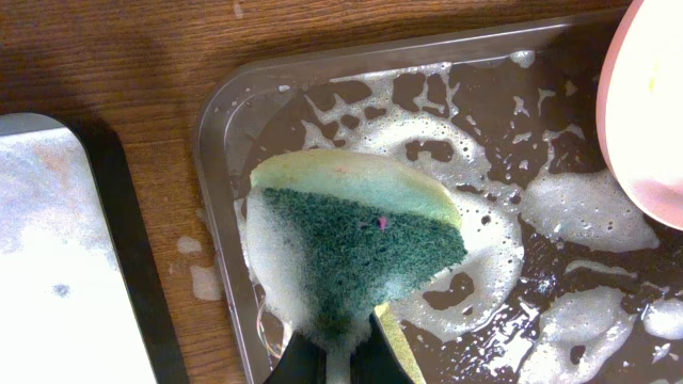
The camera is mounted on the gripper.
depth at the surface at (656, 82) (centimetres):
19.5
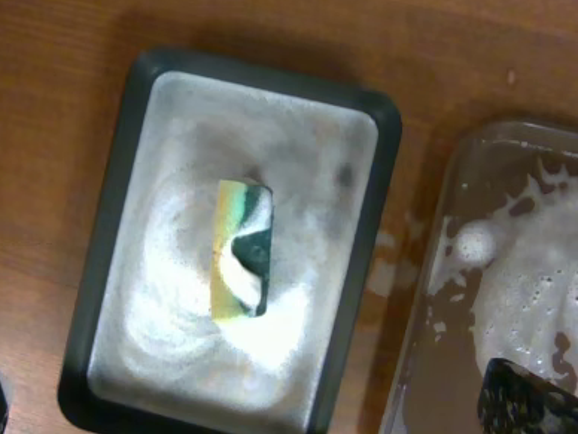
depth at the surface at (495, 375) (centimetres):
9.5
